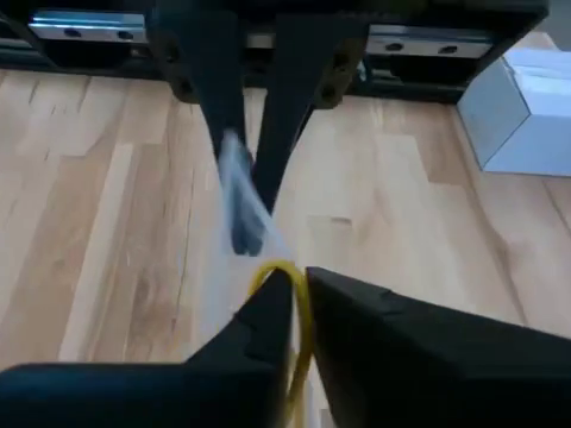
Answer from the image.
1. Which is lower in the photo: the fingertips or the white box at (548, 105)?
the fingertips
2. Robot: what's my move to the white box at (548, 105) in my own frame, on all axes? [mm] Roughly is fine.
250 right, then 29 up, then 262 forward
